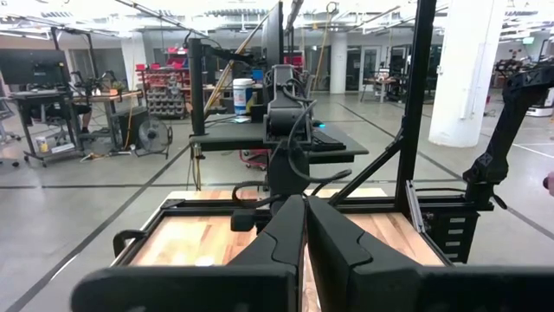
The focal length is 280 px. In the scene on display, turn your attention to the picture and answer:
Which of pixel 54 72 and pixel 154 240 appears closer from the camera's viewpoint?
pixel 154 240

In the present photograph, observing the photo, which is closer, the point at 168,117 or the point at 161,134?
the point at 161,134

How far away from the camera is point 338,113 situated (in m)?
4.473

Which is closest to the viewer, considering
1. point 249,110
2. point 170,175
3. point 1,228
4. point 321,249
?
point 321,249

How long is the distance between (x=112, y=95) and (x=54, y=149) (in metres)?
0.969

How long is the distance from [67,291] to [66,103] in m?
2.680

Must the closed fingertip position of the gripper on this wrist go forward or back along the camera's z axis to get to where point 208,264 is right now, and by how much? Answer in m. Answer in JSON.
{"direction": "forward", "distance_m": 0.535}

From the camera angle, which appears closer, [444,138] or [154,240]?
[154,240]

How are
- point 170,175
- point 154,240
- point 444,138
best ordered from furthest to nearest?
point 444,138 → point 170,175 → point 154,240

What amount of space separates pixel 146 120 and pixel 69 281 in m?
2.346

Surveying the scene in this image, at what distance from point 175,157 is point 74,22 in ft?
9.649

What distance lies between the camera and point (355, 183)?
0.832 meters

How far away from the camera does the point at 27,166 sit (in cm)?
327.2

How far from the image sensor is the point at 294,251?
6.4cm

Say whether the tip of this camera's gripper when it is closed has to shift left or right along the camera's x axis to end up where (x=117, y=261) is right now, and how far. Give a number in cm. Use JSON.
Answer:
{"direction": "left", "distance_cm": 37.8}

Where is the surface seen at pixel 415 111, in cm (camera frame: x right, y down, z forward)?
(35.3, -12.3, 72.7)

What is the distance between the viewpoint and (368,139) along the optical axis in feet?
11.208

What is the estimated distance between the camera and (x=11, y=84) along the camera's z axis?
9.847ft

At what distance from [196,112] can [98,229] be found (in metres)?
1.583

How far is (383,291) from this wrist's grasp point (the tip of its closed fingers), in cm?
6.5

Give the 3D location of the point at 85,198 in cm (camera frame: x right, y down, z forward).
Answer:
(-179.3, 36.4, 256.3)

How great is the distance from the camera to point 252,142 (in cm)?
112.8

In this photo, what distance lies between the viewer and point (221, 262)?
65.1cm

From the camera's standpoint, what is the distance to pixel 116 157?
3.538m

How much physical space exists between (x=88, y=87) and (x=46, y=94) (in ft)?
1.609

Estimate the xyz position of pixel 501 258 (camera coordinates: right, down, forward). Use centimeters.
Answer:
(145.7, 65.6, 181.8)

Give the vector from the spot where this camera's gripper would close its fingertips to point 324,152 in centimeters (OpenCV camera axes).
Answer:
(18.4, -4.7, 111.2)
